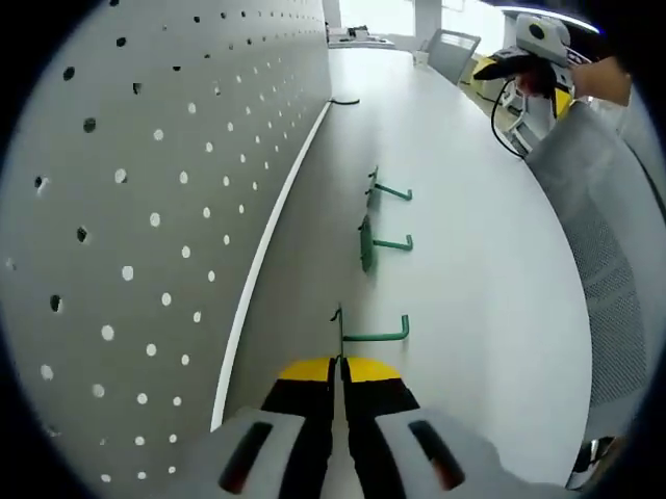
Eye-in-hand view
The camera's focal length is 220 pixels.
Between point (285, 177) and point (509, 259), the one that comes first in depth is point (509, 259).
Along the viewing axis, point (340, 399) lies beyond point (195, 216) by 2.2 centimeters.
Point (456, 232) is at a depth of 17.8 centimeters.
Relative to the camera, point (369, 281) sits at a depth of 16.1 centimeters.
Measured from the camera, point (451, 389) is 11.3 centimeters away.
The distance of point (456, 232) from point (195, 216) is about 20.0 centimeters.
